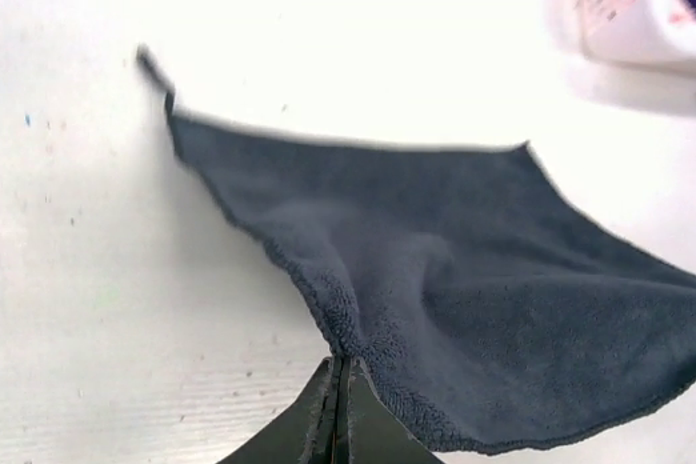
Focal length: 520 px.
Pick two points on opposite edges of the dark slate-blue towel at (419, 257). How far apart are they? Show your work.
Actual span ≈ 31.4 cm
Edges: (229, 129), (649, 412)
Apparent span = √((649 − 229)² + (412 − 129)²) = 506 px
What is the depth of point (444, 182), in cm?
40.5
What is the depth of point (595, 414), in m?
0.28
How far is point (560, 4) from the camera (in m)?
0.49
